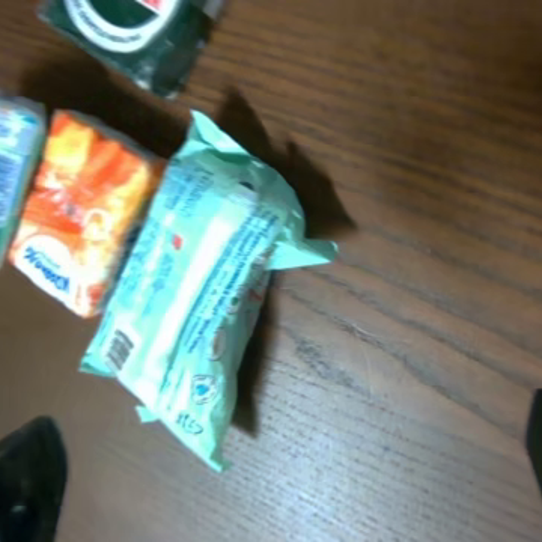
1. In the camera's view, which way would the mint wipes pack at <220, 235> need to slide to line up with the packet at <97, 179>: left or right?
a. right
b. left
b
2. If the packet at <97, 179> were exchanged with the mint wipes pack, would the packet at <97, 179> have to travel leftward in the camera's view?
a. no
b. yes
a
